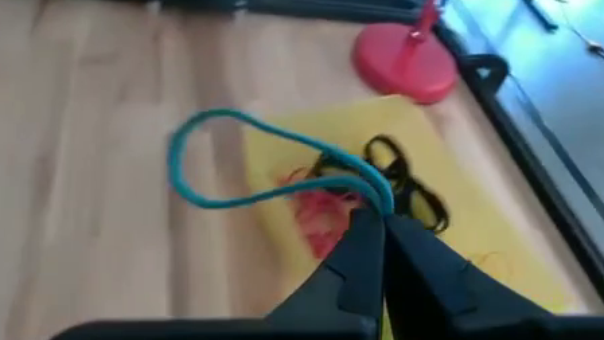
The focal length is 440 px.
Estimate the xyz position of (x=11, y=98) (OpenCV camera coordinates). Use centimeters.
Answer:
(-26.4, -6.6, 42.4)

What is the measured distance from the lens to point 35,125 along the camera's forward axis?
411 mm

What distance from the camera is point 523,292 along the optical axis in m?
0.360

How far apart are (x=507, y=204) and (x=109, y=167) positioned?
409mm

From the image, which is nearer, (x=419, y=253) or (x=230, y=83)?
(x=419, y=253)

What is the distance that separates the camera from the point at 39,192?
37.1 cm

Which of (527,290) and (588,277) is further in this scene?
(588,277)

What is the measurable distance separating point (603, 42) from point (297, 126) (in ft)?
11.496

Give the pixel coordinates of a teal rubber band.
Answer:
(214, 159)

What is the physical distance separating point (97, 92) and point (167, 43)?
0.109m

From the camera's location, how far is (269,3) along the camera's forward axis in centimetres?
60.0

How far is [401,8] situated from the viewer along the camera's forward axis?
2.234 feet

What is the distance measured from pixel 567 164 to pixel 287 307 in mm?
2325

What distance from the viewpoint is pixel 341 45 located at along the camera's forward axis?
1.973ft

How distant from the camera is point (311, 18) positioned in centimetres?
62.6

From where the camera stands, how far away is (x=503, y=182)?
19.53 inches

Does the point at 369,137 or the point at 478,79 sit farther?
the point at 478,79

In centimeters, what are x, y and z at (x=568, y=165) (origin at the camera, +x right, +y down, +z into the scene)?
(129.1, -1.7, 198.8)
